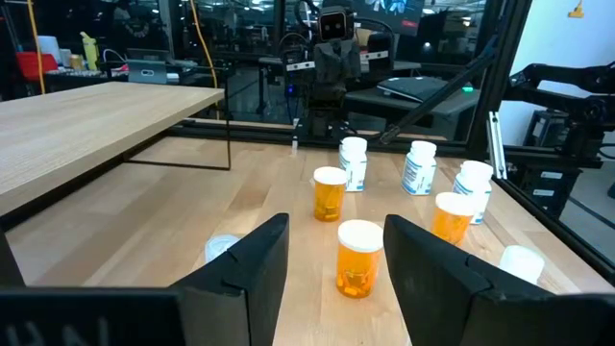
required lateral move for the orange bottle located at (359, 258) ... right
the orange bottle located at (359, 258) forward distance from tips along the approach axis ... 15.0 cm
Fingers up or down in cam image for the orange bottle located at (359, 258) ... down
